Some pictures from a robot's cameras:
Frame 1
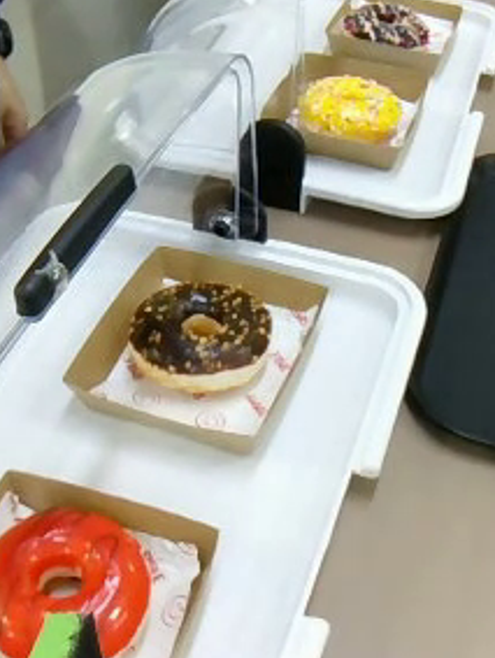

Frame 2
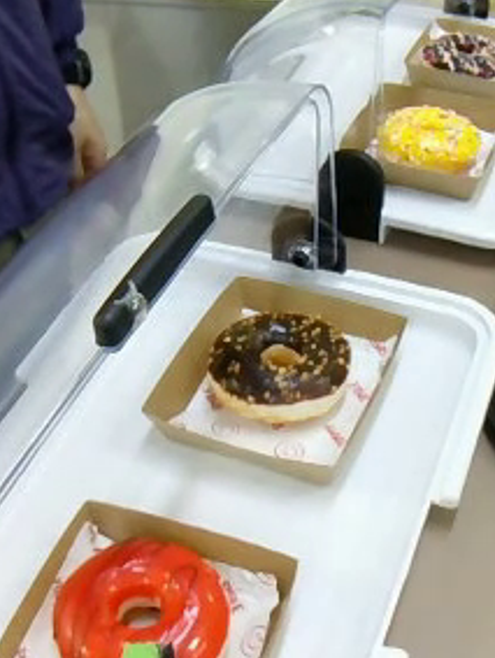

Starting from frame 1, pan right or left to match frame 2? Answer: Left.
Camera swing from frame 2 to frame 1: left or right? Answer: Right.
